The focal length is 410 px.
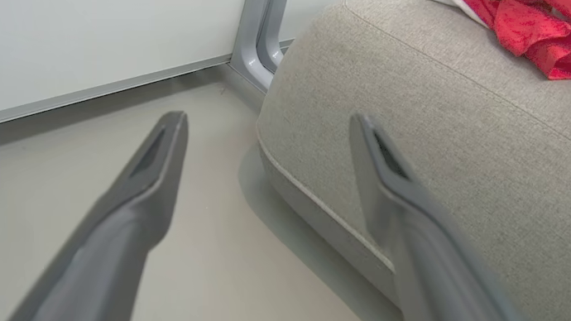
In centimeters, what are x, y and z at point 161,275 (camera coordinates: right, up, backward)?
(-14.8, -13.7, -49.7)

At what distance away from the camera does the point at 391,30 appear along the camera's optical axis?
0.41 metres

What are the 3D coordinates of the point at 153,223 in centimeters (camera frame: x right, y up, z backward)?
(-2.7, -1.3, -8.4)

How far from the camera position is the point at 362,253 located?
50.0 centimetres

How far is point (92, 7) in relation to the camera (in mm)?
479

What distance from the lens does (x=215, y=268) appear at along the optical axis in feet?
1.73

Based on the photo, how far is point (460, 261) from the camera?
75 mm

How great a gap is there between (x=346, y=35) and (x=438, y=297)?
15.29 inches

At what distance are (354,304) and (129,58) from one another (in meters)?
0.47

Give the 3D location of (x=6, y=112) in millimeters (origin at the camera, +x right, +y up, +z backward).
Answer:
(-363, 60, -493)

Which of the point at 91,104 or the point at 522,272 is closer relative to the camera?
the point at 522,272

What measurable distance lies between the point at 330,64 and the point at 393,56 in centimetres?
6.7

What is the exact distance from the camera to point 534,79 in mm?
378

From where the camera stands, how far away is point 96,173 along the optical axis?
561mm

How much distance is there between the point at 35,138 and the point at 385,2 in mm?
514

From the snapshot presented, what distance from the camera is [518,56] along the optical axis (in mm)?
392

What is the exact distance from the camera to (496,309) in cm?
6.9

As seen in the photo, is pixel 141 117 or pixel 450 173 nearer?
pixel 450 173

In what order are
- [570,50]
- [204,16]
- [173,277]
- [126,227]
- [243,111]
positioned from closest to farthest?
1. [126,227]
2. [570,50]
3. [173,277]
4. [204,16]
5. [243,111]

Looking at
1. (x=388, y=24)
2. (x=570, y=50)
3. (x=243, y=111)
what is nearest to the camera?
(x=570, y=50)

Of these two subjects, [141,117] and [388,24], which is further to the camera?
[141,117]

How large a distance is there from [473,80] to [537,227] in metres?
0.14
